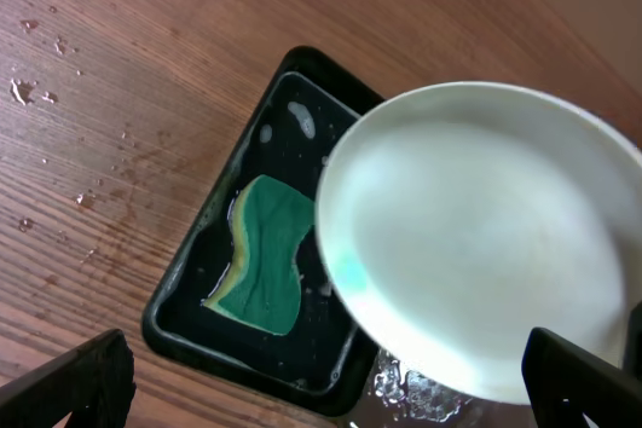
Using camera axes x right, y down, z forward, what displacement in inches would take the gripper's fingertips to the teal sponge?
=> (-2.0, 0.0, 8.7)
